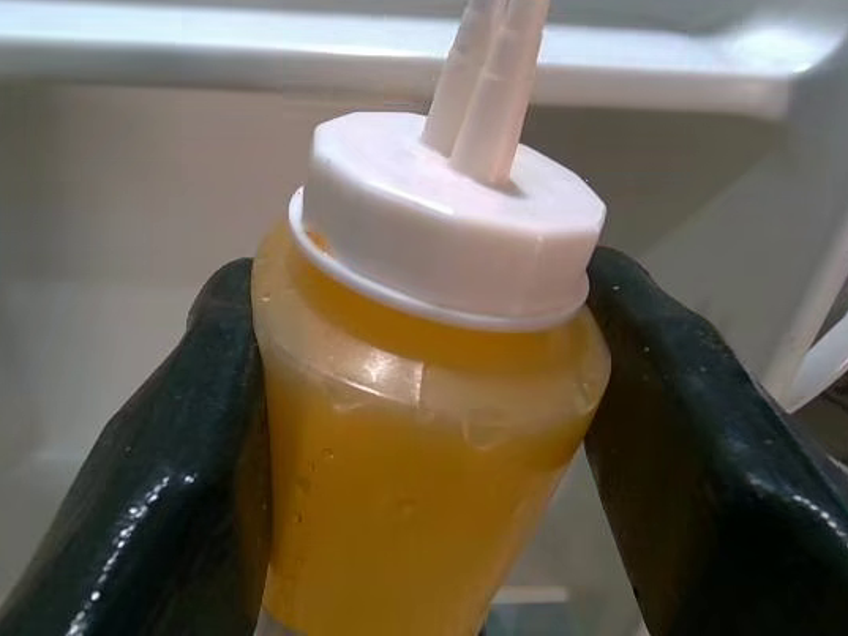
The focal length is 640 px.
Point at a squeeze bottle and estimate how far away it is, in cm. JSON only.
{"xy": [435, 352], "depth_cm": 6.2}
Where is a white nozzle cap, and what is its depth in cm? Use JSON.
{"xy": [476, 237], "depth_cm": 5.7}
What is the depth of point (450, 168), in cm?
6.6
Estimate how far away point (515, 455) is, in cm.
6.5
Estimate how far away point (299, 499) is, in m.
0.07
